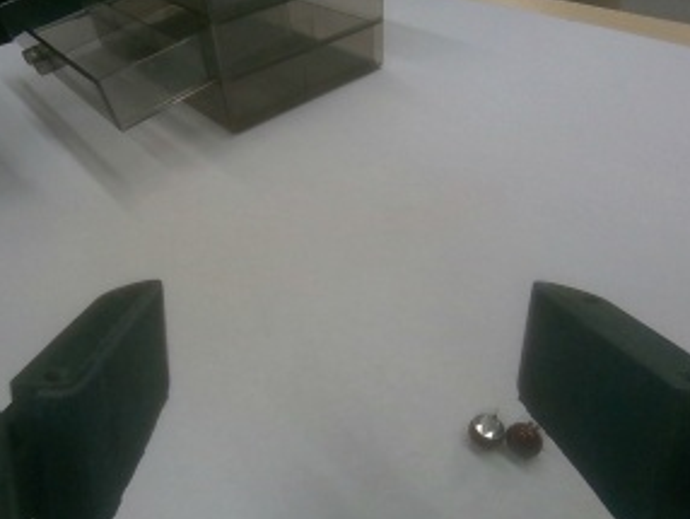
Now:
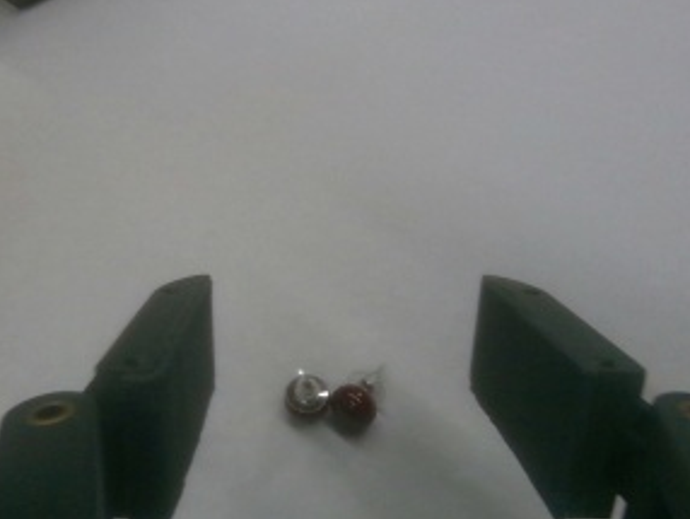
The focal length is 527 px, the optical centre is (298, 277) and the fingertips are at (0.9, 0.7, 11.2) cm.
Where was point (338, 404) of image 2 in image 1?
[512, 436]
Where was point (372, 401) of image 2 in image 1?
[540, 435]
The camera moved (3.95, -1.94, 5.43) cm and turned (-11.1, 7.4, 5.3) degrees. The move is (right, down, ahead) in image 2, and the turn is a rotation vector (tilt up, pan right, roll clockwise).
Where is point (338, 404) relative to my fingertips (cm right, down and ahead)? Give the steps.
In image 1: (512, 436)
Lens distortion: small
Without the rotation = (512, 436) rotated by (11.1, -7.4, -5.3) degrees = (438, 310)
Parallax in x = 438 − 338 = 100 px
Pixels from centre = 438 − 298 = 140 px
Depth = (focal length × move right − pixels from centre × move ahead) / parallax = (527 × 3.95 − 140 × 5.43) / 100 = (2081.65 − 760.2) / 100 = 1321.45 / 100 = 13.2 cm
Right of the camera = (x − centre x) × depth / focal length = (338 − 298) × 13.2 / 527 = 1.0 cm
Down from the camera = (y − centre y) × depth / focal length = (404 − 277) × 13.2 / 527 = 3.2 cm
Offset = (right, down, depth) − fingertips = (1.0, 3.2, 13.2) − (0.9, 0.7, 11.2) = (0.1, 2.5, 2.0) cm
Between the fingers? no
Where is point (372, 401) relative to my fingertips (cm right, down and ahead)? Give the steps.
In image 1: (540, 435)
Lens distortion: small
Without the rotation = (540, 435) rotated by (11.1, -7.4, -5.3) degrees = (463, 306)
Parallax in y = 306 − 401 = -95 px
Pixels from centre = 306 − 277 = 29 px
Depth = (focal length × move down − pixels from centre × move ahead) / parallax = (527 × (-1.94) − 29 × 5.43) / (-95) = (-1022.38 − 157.47) / (-95) = -1179.85 / (-95) = 12.4 cm
Right of the camera = (x − centre x) × depth / focal length = (372 − 298) × 12.4 / 527 = 1.7 cm
Down from the camera = (y − centre y) × depth / focal length = (401 − 277) × 12.4 / 527 = 2.9 cm
Offset = (right, down, depth) − fingertips = (1.7, 2.9, 12.4) − (0.9, 0.7, 11.2) = (0.8, 2.2, 1.2) cm
Between the fingers? no
